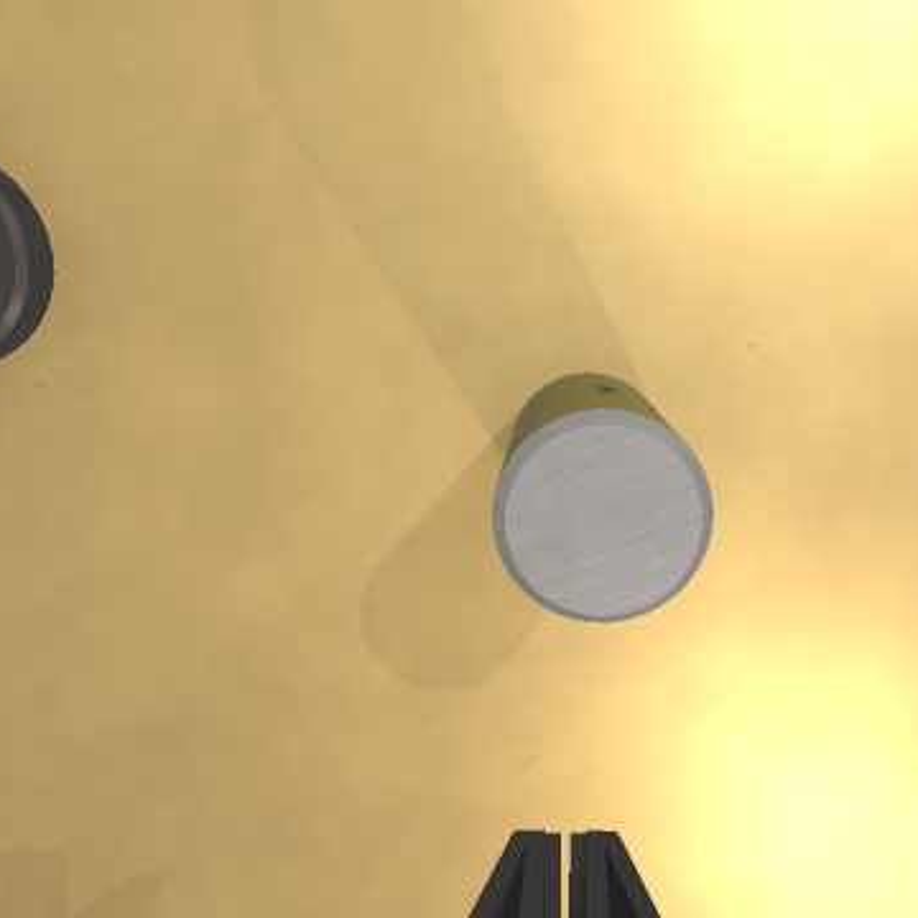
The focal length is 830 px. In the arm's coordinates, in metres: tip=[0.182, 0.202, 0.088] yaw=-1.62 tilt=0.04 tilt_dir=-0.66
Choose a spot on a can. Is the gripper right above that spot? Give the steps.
Can: at (600, 503)
Going straight down, the gripper lands at: (557, 484)
Offset right in the image: about 0.012 m
Offset up in the image: about -0.005 m
Image right, in the arm's axes = (cos(yaw), sin(yaw)) = (cos(-1.62), sin(-1.62)) = (-0.049, -0.999)
Image up, in the arm's axes = (-sin(yaw), cos(yaw)) = (0.999, -0.049)
Move = offset right * image right + offset up * image up = 0.012 * (-0.049, -0.999) + (-0.005) * (0.999, -0.049) = (-0.006, -0.012) m
Target = tip + move = (0.182, 0.202) + (-0.006, -0.012) = (0.176, 0.190) m
Distance to move = sqrt((-0.006)^2 + (-0.012)^2) = 0.013 m
Lined up (within 0.02 m)? 0.013 < 0.02, so yes
